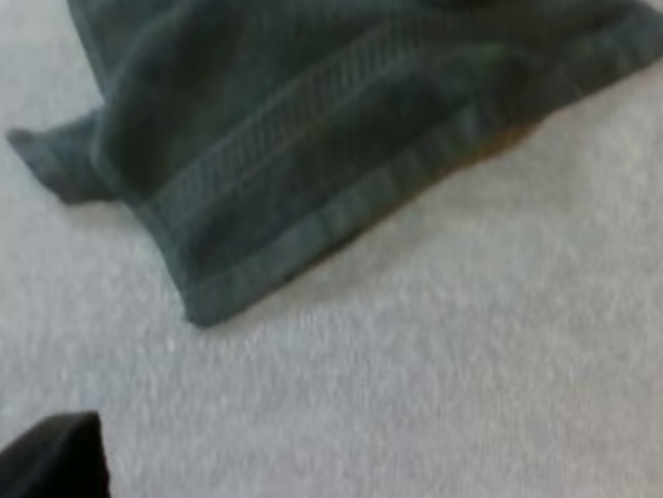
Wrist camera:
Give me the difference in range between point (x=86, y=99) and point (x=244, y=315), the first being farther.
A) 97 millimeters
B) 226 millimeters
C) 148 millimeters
A)
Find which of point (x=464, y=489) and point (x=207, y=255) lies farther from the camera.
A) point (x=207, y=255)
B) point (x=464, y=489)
A)
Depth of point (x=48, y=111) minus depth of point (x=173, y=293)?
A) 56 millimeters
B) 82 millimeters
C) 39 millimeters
B)
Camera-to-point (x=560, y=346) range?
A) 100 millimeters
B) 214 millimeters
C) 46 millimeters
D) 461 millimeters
D)
